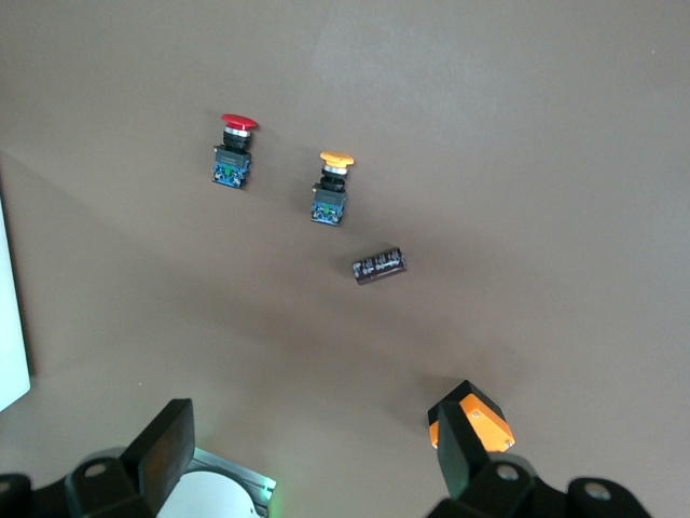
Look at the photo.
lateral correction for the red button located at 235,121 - left
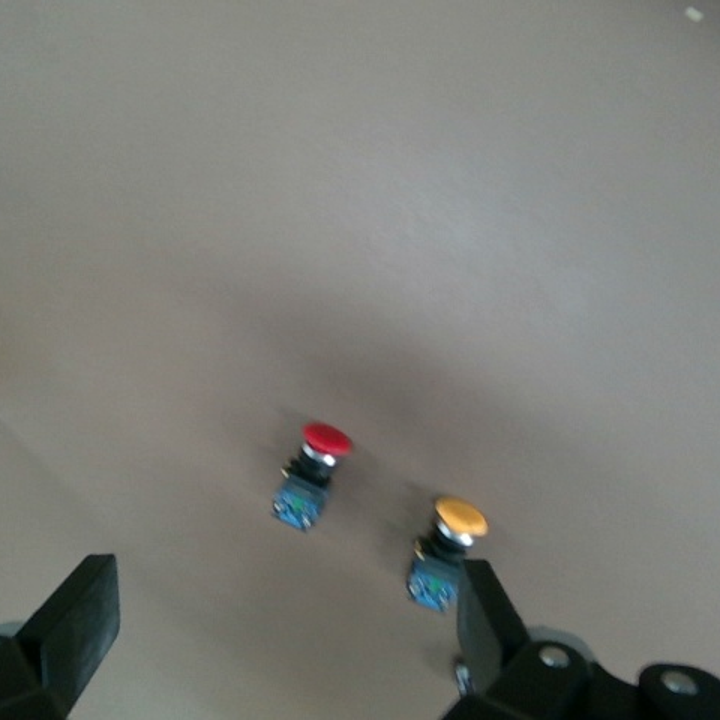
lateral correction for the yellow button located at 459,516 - right
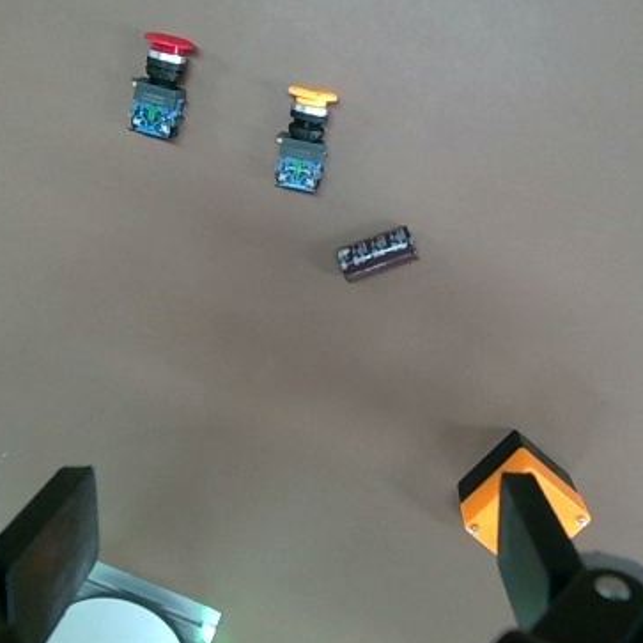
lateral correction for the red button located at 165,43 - left
